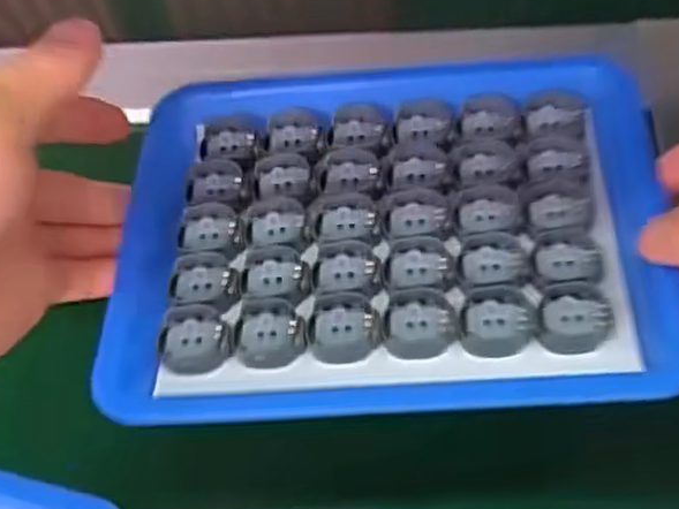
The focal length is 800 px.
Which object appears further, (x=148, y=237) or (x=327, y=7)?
(x=327, y=7)

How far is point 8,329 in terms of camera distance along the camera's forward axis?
0.273m

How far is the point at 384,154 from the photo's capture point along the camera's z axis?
361mm

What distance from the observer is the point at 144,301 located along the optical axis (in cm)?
32.3

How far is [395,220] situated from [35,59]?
0.493ft

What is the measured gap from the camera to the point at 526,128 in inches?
14.06

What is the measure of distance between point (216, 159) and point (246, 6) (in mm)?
638

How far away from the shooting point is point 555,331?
0.294m

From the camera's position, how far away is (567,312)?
299mm

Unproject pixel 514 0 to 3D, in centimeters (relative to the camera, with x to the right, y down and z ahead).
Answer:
(20.6, -29.5, 94.5)

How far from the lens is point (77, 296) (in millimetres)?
319

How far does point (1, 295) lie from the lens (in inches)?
10.54

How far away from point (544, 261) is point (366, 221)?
3.00 inches

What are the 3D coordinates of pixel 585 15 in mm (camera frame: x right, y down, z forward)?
(290, -280, 948)

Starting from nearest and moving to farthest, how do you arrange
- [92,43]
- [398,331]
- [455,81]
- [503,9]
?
[92,43] → [398,331] → [455,81] → [503,9]

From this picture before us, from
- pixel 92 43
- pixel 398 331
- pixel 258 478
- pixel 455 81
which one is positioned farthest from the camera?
pixel 258 478

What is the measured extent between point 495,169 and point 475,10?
66.6 centimetres

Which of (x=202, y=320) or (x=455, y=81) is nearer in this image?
(x=202, y=320)

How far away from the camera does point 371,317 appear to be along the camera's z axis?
12.17 inches

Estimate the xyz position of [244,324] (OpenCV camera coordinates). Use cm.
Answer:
(-3.7, 2.8, 31.6)

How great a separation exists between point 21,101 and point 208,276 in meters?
0.108

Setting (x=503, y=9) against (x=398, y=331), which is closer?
(x=398, y=331)

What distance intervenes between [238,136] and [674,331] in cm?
21.0
